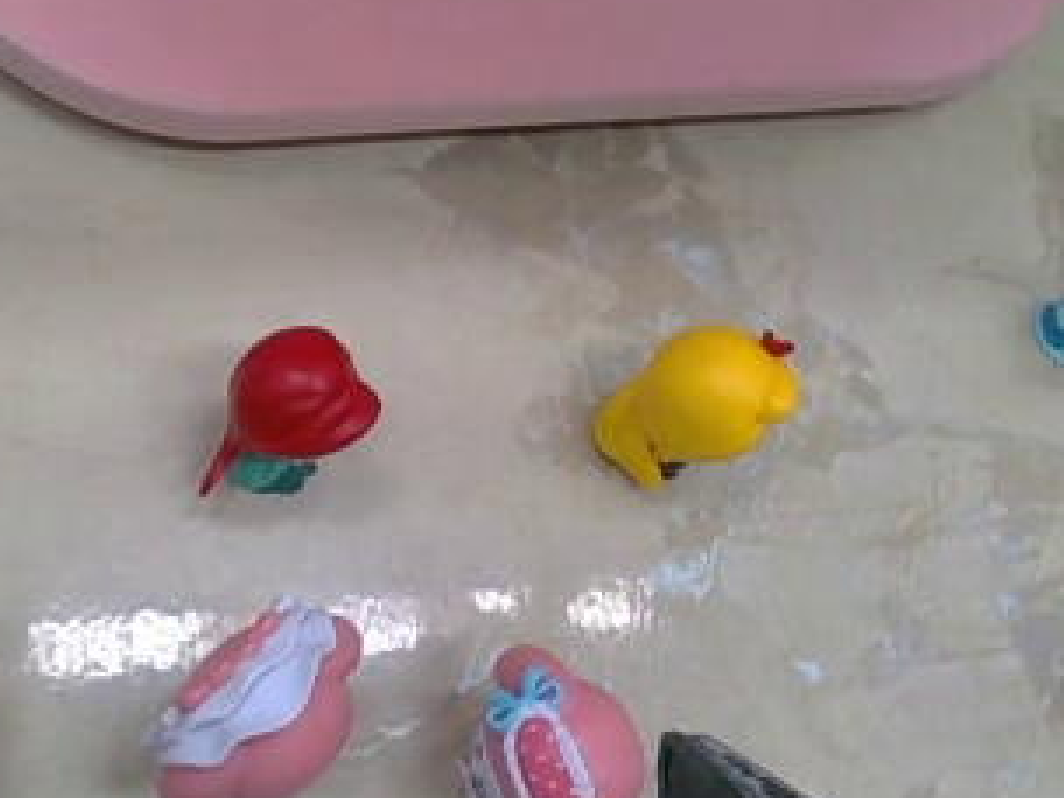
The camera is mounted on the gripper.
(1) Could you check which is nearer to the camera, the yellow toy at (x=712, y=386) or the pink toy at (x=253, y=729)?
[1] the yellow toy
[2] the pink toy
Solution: 2
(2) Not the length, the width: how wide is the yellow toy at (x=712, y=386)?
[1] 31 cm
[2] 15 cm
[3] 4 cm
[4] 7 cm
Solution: 3
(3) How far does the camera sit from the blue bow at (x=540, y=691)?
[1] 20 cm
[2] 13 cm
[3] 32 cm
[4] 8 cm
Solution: 3
